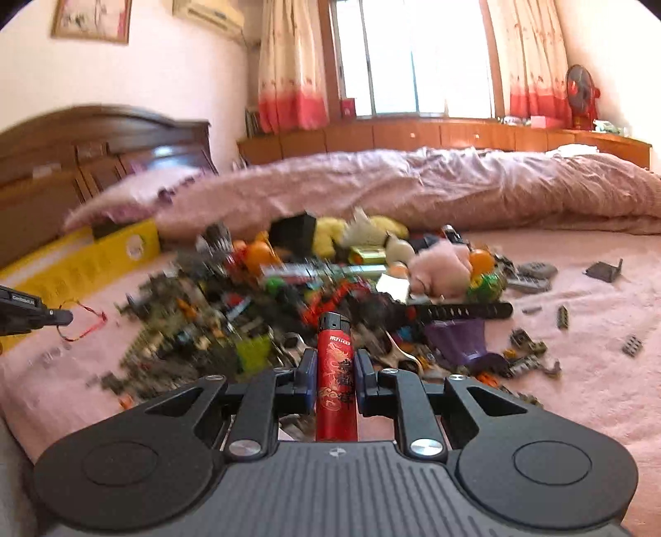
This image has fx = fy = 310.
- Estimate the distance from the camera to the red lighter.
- 0.119 metres
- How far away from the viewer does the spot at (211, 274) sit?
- 0.381 metres
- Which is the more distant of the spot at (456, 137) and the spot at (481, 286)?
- The spot at (456, 137)
